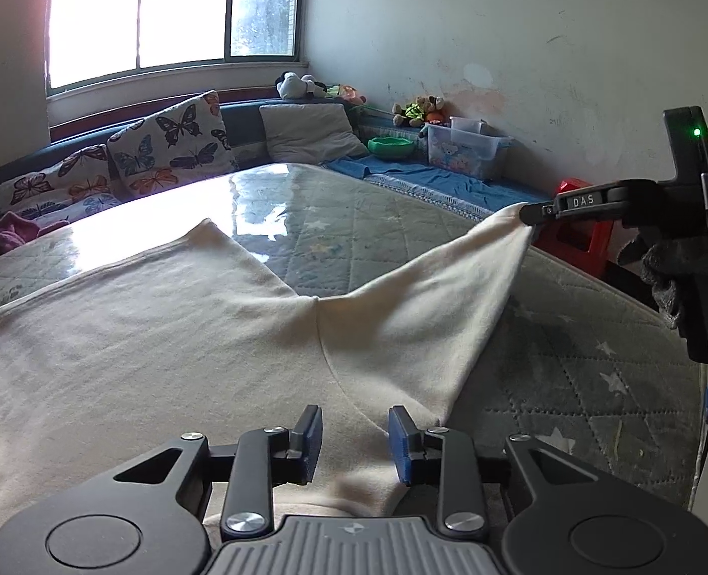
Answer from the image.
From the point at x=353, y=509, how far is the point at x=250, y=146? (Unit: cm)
Approximately 216.7 cm
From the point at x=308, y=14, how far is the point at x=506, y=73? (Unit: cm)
Approximately 187.6 cm
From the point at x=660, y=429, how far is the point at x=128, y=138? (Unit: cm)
Approximately 197.8 cm
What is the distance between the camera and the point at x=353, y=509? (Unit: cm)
Approximately 13.6 cm
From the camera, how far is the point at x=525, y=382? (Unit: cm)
Approximately 21.8 cm
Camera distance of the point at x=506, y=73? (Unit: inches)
Approximately 70.7 in
